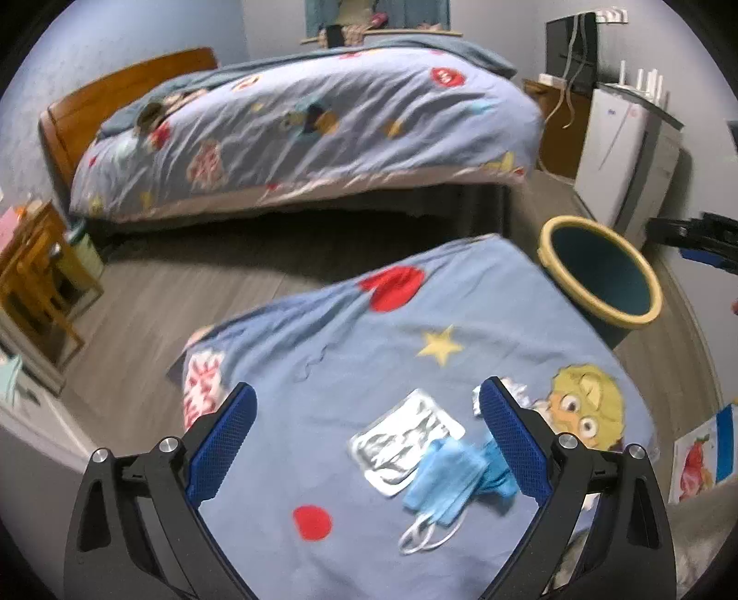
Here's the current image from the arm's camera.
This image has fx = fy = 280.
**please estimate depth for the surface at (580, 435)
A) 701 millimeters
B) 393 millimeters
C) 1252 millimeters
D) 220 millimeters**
D) 220 millimeters

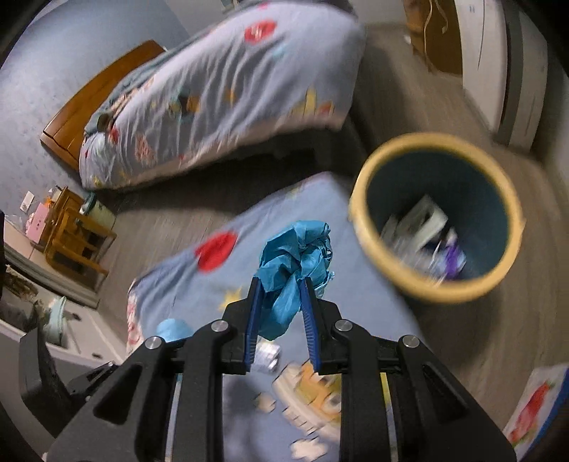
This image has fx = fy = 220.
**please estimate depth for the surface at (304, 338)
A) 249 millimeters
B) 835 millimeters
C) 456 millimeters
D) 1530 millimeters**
A) 249 millimeters

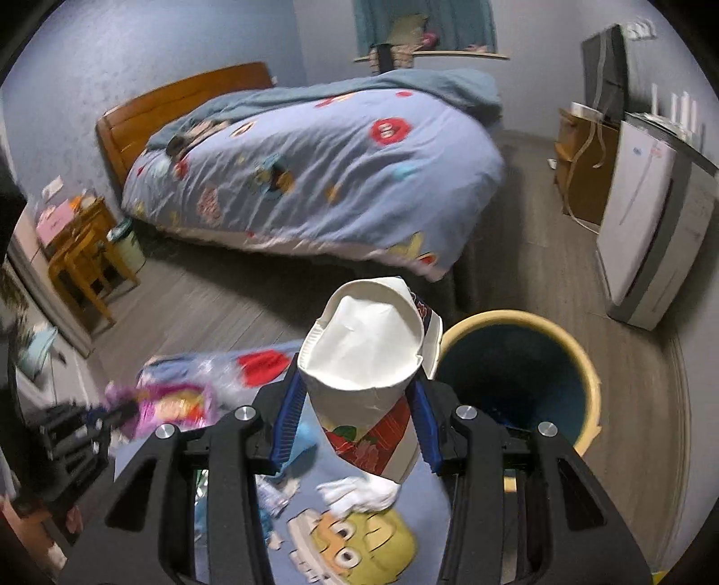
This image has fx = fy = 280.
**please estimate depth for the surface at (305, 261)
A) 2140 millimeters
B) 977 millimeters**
B) 977 millimeters

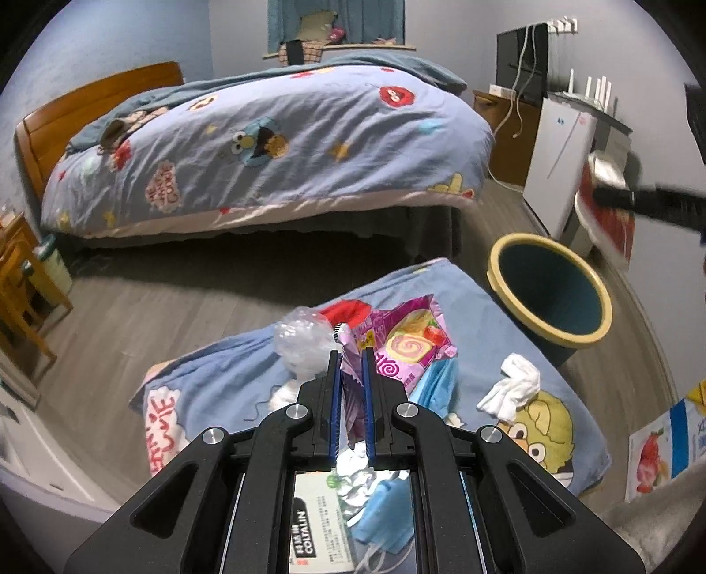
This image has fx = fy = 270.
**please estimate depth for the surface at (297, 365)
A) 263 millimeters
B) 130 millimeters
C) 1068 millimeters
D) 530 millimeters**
A) 263 millimeters

